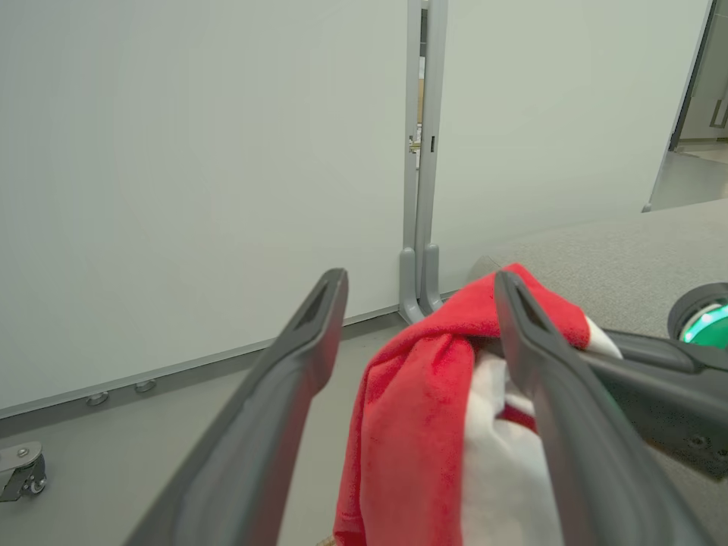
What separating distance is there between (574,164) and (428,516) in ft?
3.75

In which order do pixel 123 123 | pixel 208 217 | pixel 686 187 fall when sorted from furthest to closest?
pixel 686 187
pixel 208 217
pixel 123 123

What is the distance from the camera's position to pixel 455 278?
100.4cm

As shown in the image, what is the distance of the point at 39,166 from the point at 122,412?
491 mm

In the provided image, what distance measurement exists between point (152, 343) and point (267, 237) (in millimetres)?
300

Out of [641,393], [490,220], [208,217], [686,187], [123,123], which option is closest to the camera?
[641,393]

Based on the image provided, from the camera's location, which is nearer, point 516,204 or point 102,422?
point 102,422

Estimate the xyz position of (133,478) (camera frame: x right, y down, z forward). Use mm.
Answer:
(-391, 350, 677)

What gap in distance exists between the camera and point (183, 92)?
60.4cm

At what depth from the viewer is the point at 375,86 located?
2.327 ft

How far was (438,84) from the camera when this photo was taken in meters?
0.75

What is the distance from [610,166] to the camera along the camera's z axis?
106.1 cm

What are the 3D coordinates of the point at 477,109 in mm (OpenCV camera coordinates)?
(257, -372, 806)

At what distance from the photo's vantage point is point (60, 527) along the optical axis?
60.6 cm

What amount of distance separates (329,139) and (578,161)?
2.433 feet

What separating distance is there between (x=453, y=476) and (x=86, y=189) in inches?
28.00

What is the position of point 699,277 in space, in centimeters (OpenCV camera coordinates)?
(49.9, 0.7, 49.0)

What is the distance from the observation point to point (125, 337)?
2.428 ft

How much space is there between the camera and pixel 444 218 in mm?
901

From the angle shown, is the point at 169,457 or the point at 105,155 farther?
the point at 169,457

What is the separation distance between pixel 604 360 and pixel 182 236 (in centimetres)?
71.9

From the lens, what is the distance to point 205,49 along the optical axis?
58.8cm

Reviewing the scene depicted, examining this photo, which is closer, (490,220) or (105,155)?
(105,155)
